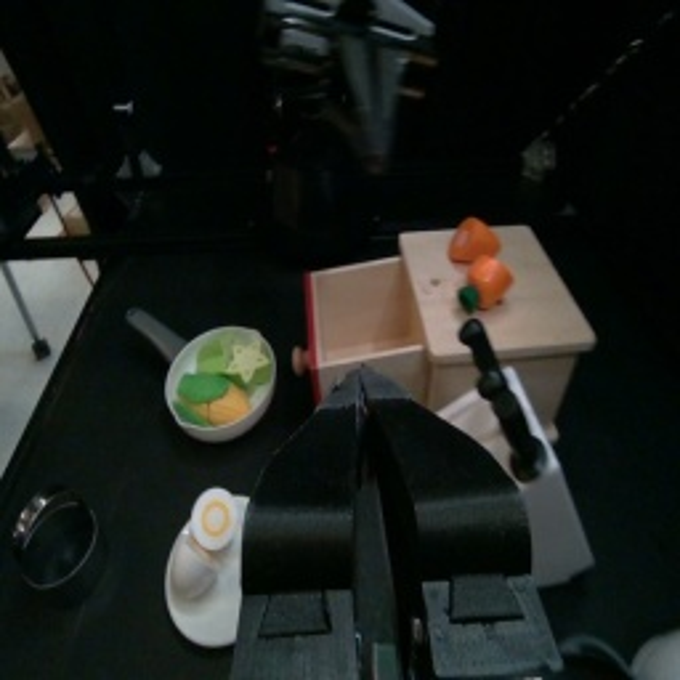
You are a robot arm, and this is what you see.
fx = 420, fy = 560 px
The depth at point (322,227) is 615 mm.
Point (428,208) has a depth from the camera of 721 mm.
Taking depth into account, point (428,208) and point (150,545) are 567 mm apart.
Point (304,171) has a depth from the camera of 578 mm.
